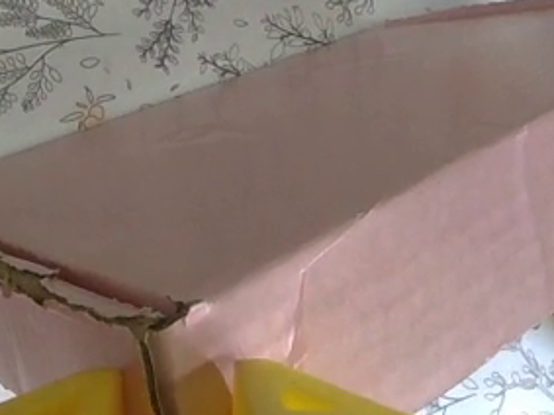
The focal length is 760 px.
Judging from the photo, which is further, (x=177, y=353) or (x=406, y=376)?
(x=406, y=376)

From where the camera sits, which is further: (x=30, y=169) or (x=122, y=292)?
(x=30, y=169)

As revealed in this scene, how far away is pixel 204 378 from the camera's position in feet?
0.31

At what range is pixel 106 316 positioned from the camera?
0.320 ft

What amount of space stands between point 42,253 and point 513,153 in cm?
7.9

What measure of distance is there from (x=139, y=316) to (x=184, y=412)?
0.01 m

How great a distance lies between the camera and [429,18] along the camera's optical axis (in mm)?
298

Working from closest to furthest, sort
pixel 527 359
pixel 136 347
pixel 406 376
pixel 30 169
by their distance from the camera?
pixel 136 347, pixel 406 376, pixel 30 169, pixel 527 359

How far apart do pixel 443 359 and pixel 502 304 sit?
16 mm

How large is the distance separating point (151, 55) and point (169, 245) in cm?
14.1

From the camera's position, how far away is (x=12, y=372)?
5.23 inches

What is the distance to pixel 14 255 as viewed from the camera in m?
0.13

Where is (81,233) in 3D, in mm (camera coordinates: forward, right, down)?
(126, -33, 4)

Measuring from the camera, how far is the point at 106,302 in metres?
0.10

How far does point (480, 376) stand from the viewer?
0.33 meters

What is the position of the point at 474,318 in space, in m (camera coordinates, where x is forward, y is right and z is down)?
(0.131, 0.031, 0.017)

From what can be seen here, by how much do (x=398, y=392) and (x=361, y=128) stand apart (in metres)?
0.06

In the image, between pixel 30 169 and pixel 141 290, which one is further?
pixel 30 169

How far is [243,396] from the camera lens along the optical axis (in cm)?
8.4

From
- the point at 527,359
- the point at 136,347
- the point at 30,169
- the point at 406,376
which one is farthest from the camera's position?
the point at 527,359

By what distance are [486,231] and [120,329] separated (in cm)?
6.5

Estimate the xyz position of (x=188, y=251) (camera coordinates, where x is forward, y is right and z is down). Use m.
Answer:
(0.110, -0.013, 0.006)

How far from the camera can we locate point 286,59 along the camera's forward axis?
0.901 ft
